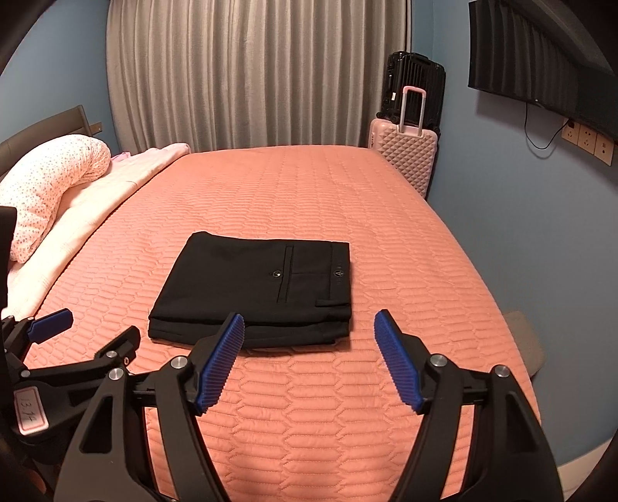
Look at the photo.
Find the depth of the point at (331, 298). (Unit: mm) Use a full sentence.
From the lens, the point at (331, 298) is about 384 mm away.
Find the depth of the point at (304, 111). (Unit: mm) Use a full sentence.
From the lens, the point at (304, 111) is about 1524 mm away.
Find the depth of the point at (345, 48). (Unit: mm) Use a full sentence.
From the lens, the point at (345, 48) is about 1194 mm away.
